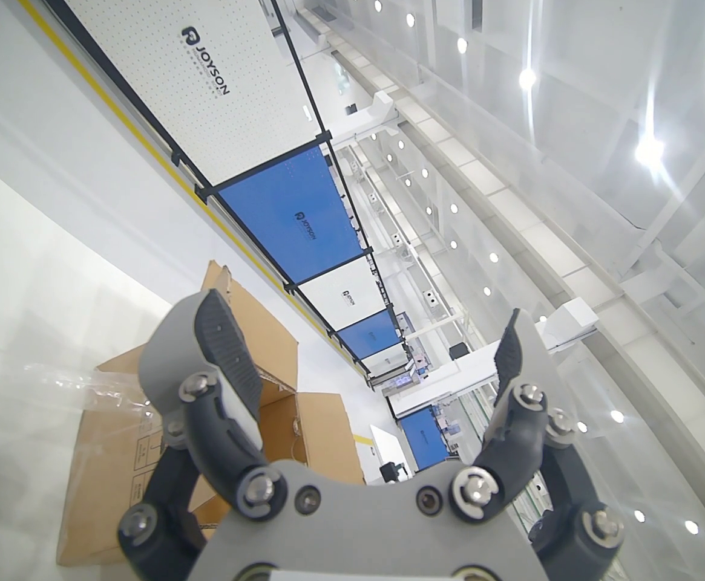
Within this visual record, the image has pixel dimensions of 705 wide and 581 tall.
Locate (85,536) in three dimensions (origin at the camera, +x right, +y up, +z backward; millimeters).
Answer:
(-262, -239, -262)

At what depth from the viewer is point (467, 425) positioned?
24.498 feet

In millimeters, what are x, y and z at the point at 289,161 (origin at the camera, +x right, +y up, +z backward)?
(-513, 1053, -2390)

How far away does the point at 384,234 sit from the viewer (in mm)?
9320

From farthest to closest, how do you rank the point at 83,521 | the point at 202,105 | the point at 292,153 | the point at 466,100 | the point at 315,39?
the point at 315,39 → the point at 466,100 → the point at 292,153 → the point at 202,105 → the point at 83,521

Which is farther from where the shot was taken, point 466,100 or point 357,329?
point 466,100

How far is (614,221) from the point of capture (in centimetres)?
566.1

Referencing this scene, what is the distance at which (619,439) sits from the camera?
608.1 cm

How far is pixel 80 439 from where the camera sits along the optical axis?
1.106 ft

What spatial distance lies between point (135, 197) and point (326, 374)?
2.660 meters

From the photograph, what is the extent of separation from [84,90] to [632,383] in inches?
365.54

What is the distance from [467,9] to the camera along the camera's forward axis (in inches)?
248.12

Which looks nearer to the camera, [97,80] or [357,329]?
[97,80]

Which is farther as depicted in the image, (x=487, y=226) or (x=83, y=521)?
(x=487, y=226)

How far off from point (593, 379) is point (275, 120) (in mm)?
8416

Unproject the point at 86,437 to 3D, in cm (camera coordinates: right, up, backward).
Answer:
(-31.8, -17.5, -33.6)

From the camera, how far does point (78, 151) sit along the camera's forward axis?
135.6cm

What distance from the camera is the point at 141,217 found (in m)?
1.617

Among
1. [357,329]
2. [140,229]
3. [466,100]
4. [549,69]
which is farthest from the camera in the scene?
[466,100]

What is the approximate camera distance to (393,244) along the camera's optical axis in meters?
9.215

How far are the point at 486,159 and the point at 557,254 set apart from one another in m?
3.409

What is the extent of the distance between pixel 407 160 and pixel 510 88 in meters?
3.895

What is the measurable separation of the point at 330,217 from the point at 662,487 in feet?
29.234
